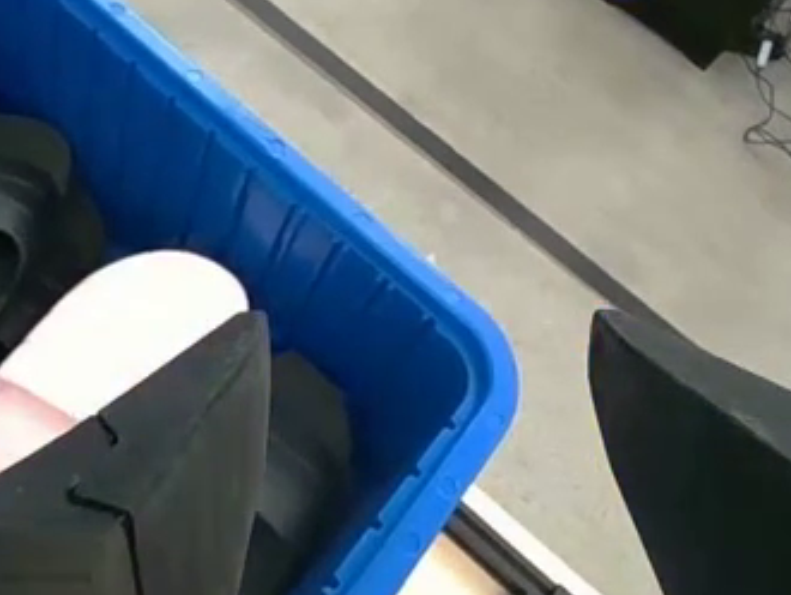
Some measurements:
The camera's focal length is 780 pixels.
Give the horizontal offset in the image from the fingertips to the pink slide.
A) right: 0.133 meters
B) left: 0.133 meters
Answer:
B) left: 0.133 meters
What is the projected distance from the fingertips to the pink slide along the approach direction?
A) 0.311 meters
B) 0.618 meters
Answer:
A) 0.311 meters
